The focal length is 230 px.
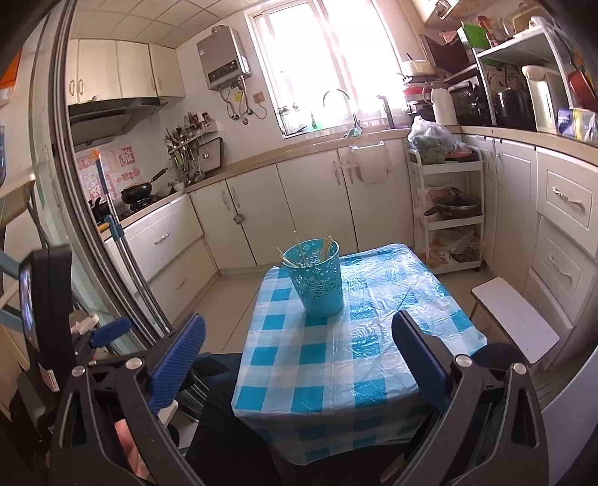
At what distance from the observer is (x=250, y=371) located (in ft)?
1.432

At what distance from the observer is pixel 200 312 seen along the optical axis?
4.774 feet

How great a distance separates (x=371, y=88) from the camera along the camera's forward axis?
1410 mm

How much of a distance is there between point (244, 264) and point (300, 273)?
1.298 m

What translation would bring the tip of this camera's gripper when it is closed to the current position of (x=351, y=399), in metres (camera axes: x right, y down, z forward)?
(0.089, 0.214, 0.194)

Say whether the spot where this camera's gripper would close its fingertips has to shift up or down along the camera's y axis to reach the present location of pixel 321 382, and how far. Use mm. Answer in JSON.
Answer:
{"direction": "down", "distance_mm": 207}

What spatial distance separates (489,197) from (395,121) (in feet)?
3.298

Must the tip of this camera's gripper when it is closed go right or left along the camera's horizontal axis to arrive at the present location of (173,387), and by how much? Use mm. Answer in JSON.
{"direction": "left", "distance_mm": 51}

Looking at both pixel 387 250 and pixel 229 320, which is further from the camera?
pixel 229 320

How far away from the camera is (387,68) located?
1290mm

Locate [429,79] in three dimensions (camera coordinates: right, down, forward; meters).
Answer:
(0.854, -1.121, 1.002)

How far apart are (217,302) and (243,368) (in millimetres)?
1164

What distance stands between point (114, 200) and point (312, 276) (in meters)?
1.817

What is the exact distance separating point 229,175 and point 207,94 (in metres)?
0.997

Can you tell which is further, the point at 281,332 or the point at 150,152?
the point at 150,152

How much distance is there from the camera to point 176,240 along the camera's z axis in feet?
4.491

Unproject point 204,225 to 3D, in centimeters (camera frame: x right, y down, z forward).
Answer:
(-70.0, -18.9, 161.0)

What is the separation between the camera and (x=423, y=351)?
3.04 inches

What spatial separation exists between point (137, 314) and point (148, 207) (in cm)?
93.3

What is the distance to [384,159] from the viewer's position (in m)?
1.011

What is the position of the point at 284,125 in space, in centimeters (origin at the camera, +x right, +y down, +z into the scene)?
(-11.7, -101.6, 167.8)

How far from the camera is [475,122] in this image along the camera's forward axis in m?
0.866

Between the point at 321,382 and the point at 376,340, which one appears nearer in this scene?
the point at 321,382

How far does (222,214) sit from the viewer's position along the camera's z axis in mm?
1526

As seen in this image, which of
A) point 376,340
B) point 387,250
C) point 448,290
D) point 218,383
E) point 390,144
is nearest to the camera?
point 376,340

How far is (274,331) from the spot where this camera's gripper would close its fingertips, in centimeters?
44.4

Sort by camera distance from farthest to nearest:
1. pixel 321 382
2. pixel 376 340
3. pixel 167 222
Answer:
pixel 167 222, pixel 376 340, pixel 321 382
